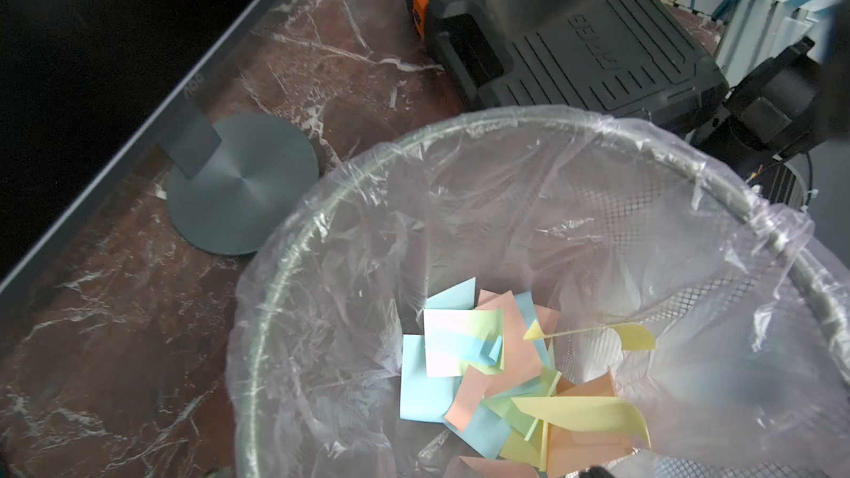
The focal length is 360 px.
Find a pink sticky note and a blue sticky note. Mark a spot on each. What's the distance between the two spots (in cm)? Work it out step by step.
Pink sticky note: pixel (509, 474), depth: about 29.0 cm
Blue sticky note: pixel (428, 394), depth: about 30.1 cm
Gap in the image plane: about 8.7 cm
Depth gap = 30.1 - 29.0 = 1.1 cm
Straight-line distance = sqrt(gap in the image plane^2 + depth gap^2) = sqrt(8.7^2 + 1.1^2) = 8.8 cm
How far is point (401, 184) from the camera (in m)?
0.171
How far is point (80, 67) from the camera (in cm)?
22.9
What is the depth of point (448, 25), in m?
0.471
